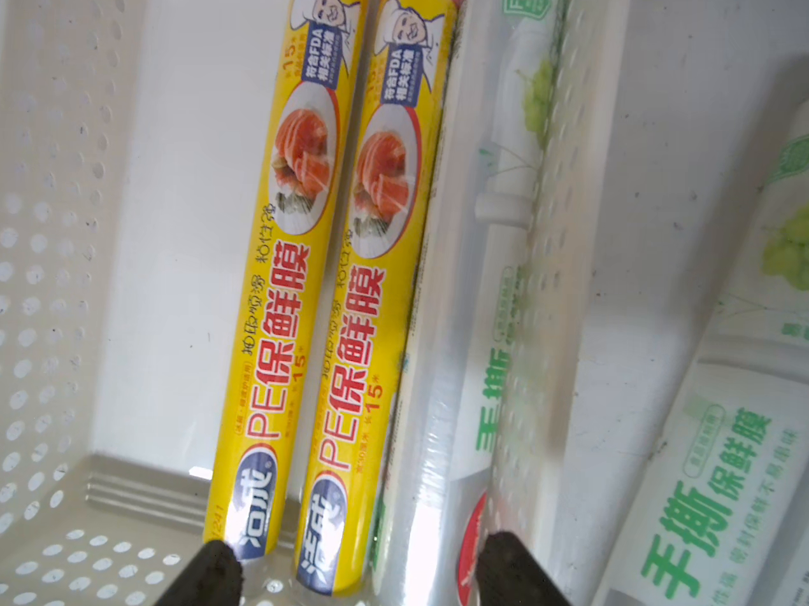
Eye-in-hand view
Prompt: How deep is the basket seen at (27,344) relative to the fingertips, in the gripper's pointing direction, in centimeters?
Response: Around 12 cm.

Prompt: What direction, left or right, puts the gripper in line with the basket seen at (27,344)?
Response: Left.

